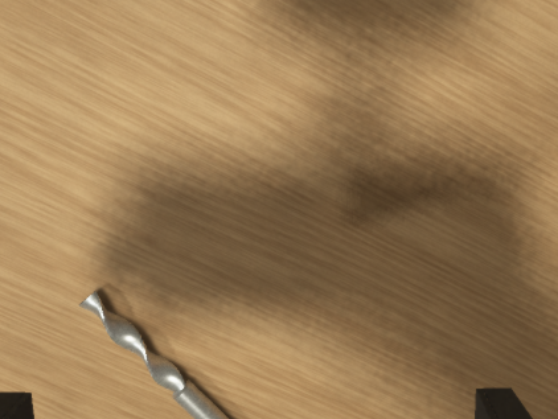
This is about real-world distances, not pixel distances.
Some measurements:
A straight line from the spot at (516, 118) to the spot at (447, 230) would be 5.0 cm long.
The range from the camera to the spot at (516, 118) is 22.5 cm.
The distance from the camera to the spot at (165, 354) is 25.7 cm.
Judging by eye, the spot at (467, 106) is 22.5 cm from the camera.
